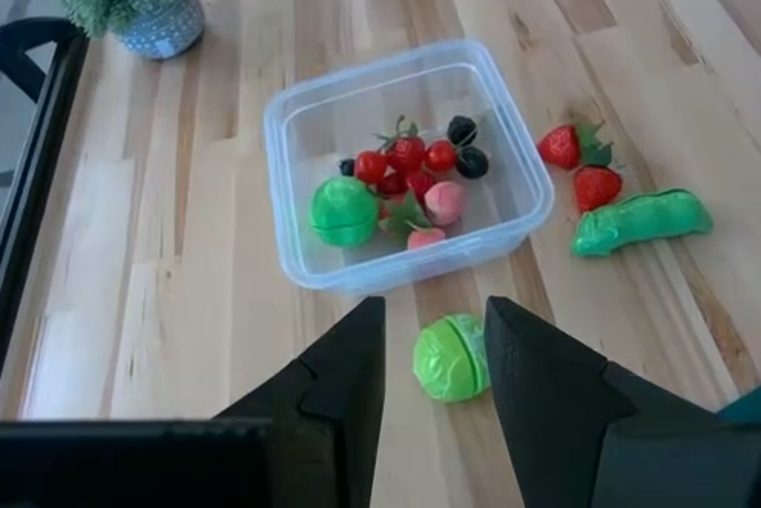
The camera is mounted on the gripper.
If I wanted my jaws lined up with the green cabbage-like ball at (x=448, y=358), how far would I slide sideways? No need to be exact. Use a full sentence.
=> The arm's lateral step to align the jaws with the green cabbage-like ball at (x=448, y=358) is 2 centimetres right.
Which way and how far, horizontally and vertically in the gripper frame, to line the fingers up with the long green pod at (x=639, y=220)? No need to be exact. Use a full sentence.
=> In gripper coordinates, pointing the fingers straight at the long green pod at (x=639, y=220) calls for a shift of 15 centimetres right and 4 centimetres down.
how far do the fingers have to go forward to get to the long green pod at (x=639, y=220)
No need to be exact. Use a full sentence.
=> The remaining forward travel before the fingers are even with the long green pod at (x=639, y=220) is 21 centimetres.
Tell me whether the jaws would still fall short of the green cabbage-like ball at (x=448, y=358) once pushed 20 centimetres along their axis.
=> no
